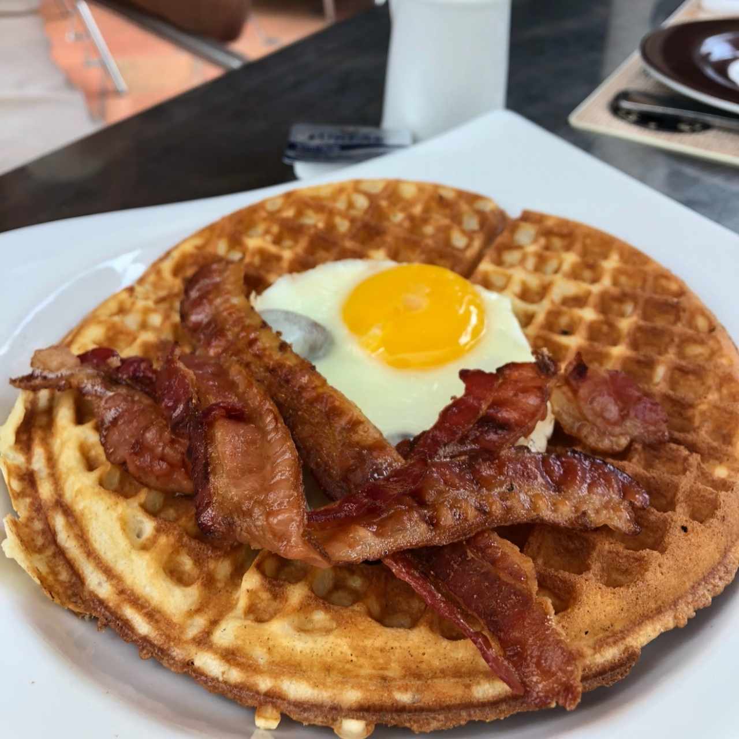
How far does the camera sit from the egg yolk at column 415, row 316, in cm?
Depth: 32.7cm.
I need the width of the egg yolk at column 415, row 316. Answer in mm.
Looks like 41mm.
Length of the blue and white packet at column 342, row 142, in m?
Around 0.050m, longest side.
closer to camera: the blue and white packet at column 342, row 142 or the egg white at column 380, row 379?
Pretty sure it's the egg white.
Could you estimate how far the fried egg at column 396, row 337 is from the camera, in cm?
Around 32.5cm.
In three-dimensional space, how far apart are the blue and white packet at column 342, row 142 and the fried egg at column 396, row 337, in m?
0.154m or so.
